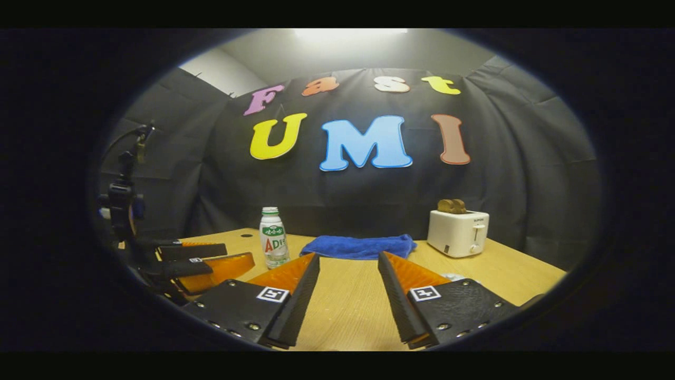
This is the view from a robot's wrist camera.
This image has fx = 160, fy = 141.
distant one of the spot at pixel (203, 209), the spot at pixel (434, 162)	spot at pixel (203, 209)
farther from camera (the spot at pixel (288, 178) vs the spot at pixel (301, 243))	spot at pixel (288, 178)
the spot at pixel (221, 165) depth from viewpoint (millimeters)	672
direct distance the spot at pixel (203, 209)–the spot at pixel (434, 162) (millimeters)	1218
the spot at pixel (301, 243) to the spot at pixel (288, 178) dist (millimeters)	353
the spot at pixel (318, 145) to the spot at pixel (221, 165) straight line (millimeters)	561
